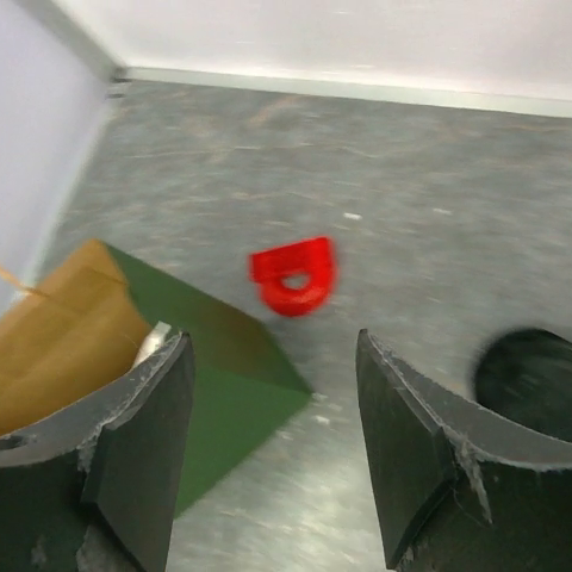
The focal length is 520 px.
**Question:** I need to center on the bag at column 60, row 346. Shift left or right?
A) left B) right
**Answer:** A

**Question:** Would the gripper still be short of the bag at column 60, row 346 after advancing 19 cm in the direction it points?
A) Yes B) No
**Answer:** B

